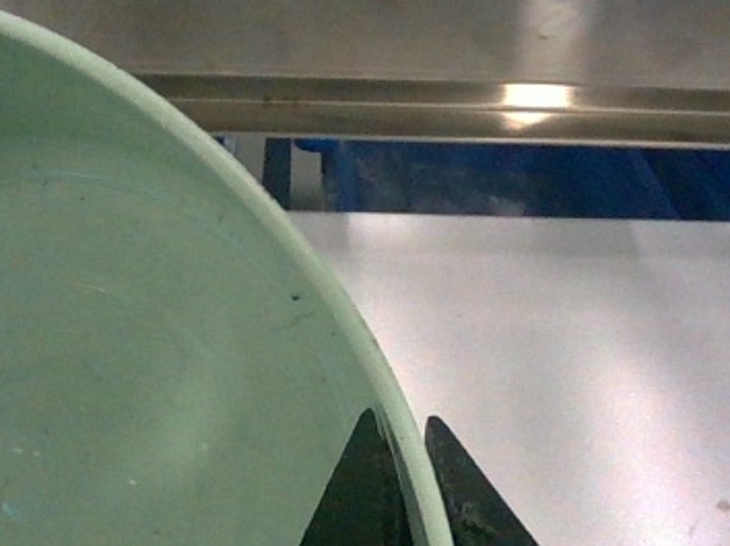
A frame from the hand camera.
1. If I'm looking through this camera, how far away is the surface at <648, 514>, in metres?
approximately 0.367 metres
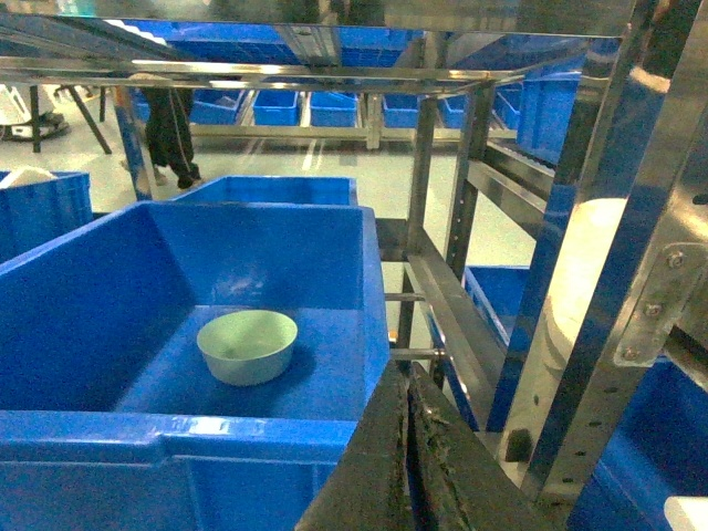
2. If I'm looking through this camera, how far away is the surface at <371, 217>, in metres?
approximately 0.635 metres
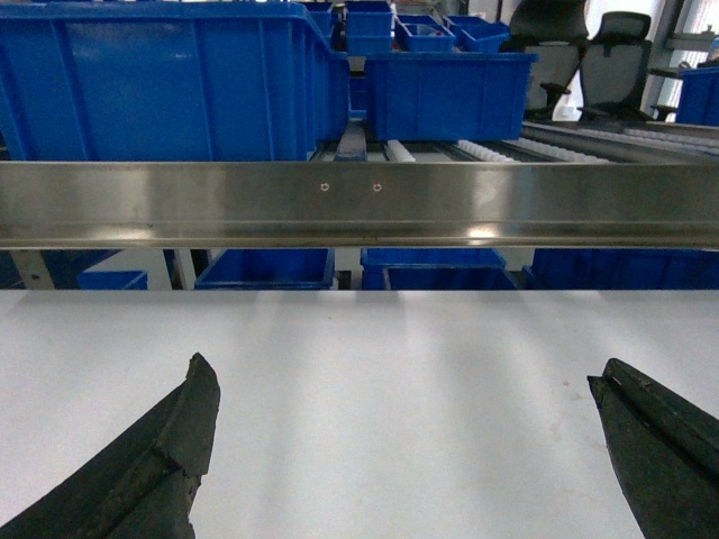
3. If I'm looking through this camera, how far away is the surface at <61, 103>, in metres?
approximately 0.476 metres
